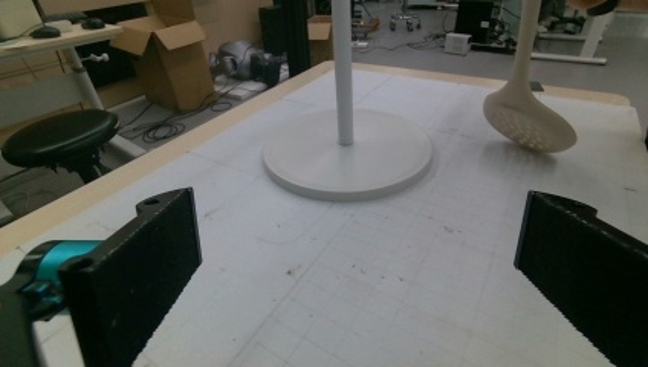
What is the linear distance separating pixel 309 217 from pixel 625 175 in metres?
0.342

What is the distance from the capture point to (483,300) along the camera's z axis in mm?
241

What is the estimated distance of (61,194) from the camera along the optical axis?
1613 mm

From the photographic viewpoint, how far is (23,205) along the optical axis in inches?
60.12

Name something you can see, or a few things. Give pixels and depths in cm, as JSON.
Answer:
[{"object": "spoon bowl", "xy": [529, 124], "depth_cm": 37.0}]

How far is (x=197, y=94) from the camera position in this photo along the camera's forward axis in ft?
7.385

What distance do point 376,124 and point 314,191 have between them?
16.3 centimetres

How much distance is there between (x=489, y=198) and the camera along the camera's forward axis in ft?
1.098

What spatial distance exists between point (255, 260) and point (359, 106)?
0.339 m

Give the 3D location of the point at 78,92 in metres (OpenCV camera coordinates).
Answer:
(-1.280, -0.475, 1.715)

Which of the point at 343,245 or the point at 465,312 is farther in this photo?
the point at 343,245

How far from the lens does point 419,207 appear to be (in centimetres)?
32.9

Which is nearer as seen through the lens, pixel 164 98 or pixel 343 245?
pixel 343 245

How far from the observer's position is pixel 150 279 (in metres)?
0.072

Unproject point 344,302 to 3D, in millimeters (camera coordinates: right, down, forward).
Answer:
(15, 89, 248)

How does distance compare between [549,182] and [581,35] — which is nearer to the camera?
[549,182]

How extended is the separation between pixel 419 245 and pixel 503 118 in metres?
0.204

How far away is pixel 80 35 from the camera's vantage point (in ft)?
4.150
